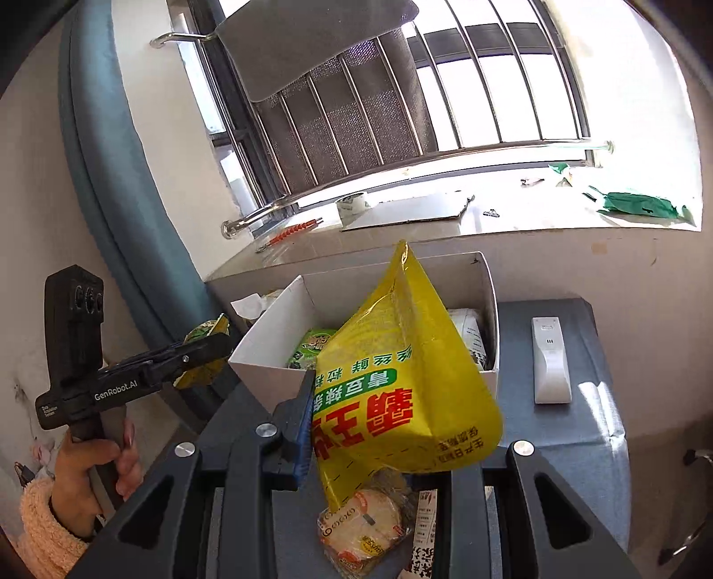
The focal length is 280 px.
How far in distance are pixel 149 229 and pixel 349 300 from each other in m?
0.526

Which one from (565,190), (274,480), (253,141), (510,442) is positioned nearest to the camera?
(274,480)

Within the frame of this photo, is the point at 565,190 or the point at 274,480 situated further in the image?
the point at 565,190

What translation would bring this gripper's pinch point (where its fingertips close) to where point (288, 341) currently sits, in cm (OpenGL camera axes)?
(-9.8, -1.5, -28.1)

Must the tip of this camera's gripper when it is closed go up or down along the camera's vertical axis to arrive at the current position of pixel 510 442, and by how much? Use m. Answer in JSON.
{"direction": "down", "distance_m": 0.099}

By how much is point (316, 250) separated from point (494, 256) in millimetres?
346

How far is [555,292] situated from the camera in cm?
35.6

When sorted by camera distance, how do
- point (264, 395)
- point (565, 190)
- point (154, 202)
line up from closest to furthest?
point (264, 395) < point (565, 190) < point (154, 202)

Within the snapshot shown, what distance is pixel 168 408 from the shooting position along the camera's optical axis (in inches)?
33.74

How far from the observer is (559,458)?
17.8cm

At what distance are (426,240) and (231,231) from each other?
69.4 cm

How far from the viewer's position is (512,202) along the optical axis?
0.442m

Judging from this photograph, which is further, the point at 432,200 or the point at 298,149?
the point at 298,149

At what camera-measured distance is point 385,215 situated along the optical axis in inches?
23.55

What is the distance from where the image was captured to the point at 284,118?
771 mm

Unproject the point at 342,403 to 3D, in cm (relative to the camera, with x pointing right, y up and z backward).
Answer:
(-0.3, -2.9, -7.9)

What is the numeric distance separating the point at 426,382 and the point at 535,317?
0.360 metres

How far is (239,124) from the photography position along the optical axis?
0.868m

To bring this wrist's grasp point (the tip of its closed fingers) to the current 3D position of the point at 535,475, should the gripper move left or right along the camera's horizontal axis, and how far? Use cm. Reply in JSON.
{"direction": "right", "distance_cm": 4.9}

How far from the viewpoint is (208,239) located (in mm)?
765

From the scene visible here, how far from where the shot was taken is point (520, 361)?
29.7cm

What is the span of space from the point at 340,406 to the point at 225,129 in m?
1.169

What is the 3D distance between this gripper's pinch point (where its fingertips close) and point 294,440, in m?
0.059

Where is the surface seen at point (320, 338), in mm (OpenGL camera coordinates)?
(-49, -48, -430)

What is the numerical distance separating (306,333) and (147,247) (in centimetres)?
46.5

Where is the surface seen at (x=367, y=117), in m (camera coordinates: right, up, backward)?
(0.049, 0.582, -0.693)

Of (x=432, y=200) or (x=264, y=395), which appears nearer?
(x=264, y=395)
